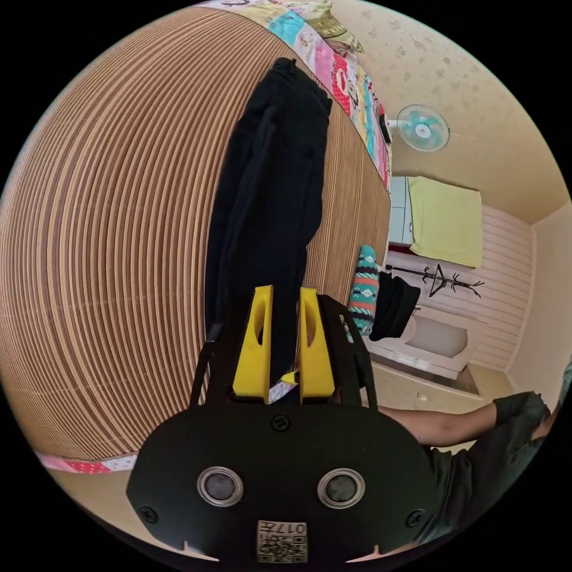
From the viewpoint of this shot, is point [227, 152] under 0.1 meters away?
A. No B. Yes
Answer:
A
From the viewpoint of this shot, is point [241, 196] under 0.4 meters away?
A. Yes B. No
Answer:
A
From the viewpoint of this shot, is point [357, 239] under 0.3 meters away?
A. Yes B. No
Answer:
B
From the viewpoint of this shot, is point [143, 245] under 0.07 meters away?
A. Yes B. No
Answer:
B
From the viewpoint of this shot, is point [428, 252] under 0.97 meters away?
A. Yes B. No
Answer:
B
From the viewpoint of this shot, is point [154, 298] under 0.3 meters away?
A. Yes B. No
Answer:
A
